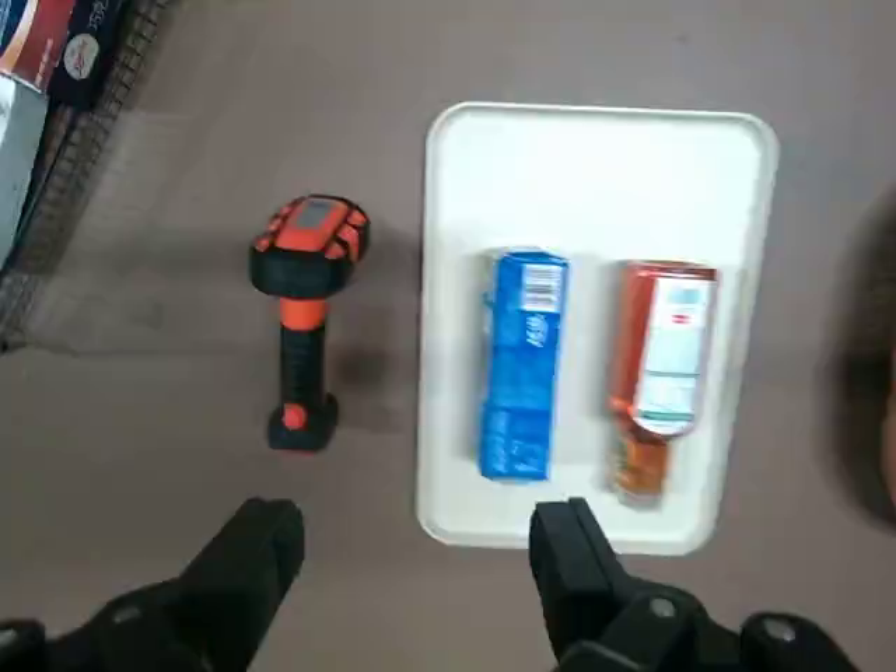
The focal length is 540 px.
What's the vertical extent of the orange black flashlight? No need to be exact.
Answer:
92 millimeters.
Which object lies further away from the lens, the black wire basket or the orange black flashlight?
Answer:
The black wire basket.
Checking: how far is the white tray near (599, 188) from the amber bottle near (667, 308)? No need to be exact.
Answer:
111 millimeters.
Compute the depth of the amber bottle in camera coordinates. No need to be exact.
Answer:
389 millimeters.
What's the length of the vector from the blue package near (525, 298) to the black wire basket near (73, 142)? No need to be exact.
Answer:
385 millimeters.
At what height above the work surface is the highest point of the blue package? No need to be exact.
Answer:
61 millimeters.
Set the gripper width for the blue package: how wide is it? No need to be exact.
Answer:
51 millimeters.
